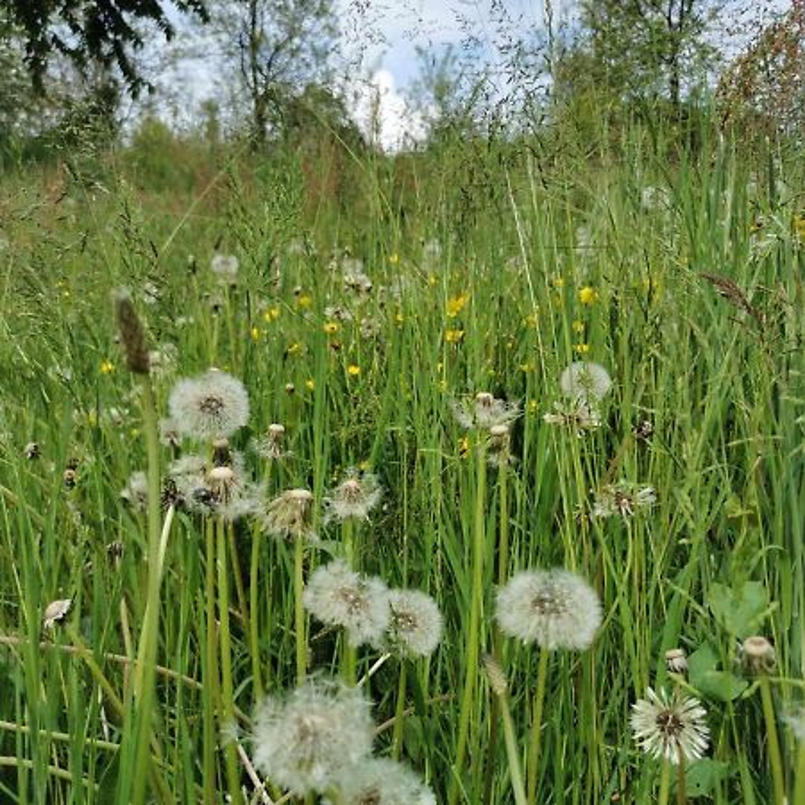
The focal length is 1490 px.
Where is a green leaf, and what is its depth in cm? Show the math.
Location: (712, 677)
Endpoints: (691, 655), (736, 698)
Size in the image = sqrt((736 - 691)^2 + (698 - 655)^2) = 62 px
Physical size: about 3.0 cm
Depth = focal length * physical size / size in the image = 1490 * 3.0 / 62 = 72.1 cm
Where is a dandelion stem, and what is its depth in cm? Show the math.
Location: (254, 616)
Endpoints: (253, 530), (256, 700)
Size in the image = sqrt((256 - 253)^2 + (700 - 530)^2) = 170 px
Physical size: about 8.7 cm
Depth = focal length * physical size / size in the image = 1490 * 8.7 / 170 = 76.3 cm
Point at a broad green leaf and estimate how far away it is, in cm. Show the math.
Location: (739, 607)
Endpoints: (709, 600), (764, 610)
Size in the image = sqrt((764 - 709)^2 + (610 - 600)^2) = 56 px
Physical size: about 2.7 cm
Depth = focal length * physical size / size in the image = 1490 * 2.7 / 56 = 71.8 cm
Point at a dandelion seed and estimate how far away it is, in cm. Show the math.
Location: (312, 736)
Endpoints: (258, 768), (367, 702)
Size in the image = sqrt((367 - 258)^2 + (768 - 702)^2) = 127 px
Physical size: about 4.9 cm
Depth = focal length * physical size / size in the image = 1490 * 4.9 / 127 = 57.5 cm
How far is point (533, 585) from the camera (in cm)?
71.4
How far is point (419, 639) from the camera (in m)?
0.76
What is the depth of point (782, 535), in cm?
79.9
